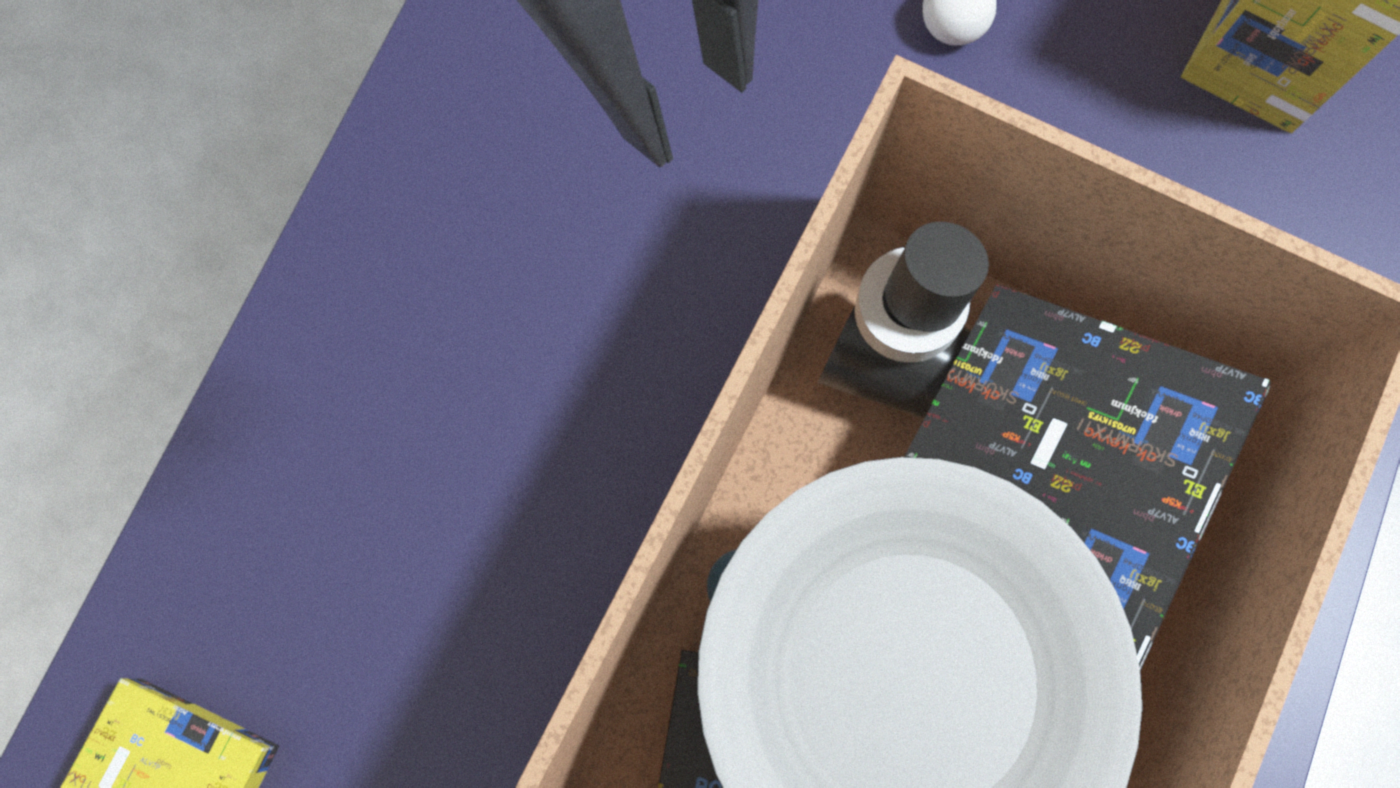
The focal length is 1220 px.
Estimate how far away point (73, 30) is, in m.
1.564
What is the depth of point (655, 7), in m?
0.752
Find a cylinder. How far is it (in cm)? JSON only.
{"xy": [936, 276], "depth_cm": 56.9}
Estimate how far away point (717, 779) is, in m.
0.617
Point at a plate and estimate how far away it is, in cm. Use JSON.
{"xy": [917, 641], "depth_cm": 54.4}
